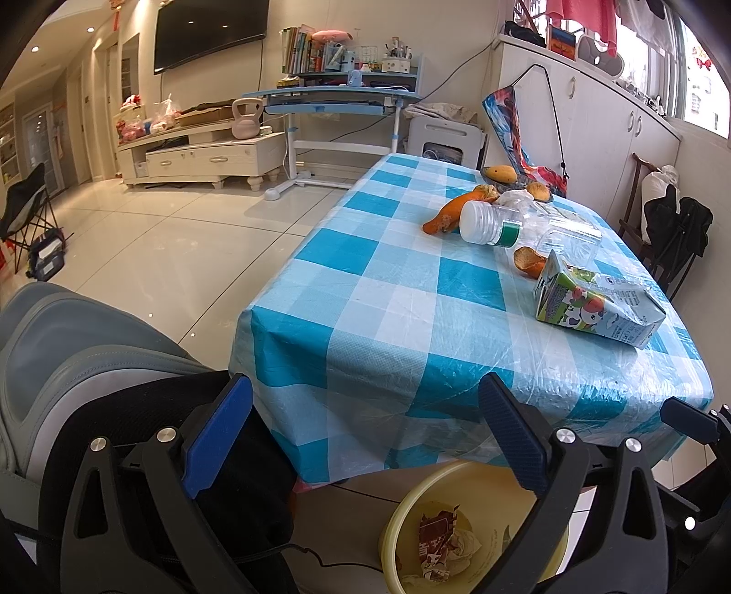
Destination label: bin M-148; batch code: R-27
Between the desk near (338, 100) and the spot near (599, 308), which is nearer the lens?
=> From the camera's viewpoint, the closer of the spot near (599, 308) and the desk near (338, 100) is the spot near (599, 308).
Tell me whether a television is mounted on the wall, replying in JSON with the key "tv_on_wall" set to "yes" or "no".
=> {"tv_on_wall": "yes"}
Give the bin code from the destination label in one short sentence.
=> The bin code is M-148.
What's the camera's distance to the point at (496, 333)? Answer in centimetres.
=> In this image, the depth of the point at (496, 333) is roughly 16.7 centimeters.
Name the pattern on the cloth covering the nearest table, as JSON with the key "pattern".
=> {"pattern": "checked"}
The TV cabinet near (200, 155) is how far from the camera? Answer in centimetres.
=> Measured from the camera, the TV cabinet near (200, 155) is 134.0 centimeters away.
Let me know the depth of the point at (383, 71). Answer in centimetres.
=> In camera coordinates, the point at (383, 71) has a depth of 108.6 centimeters.
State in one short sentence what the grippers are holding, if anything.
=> The grippers aren't holding anything.
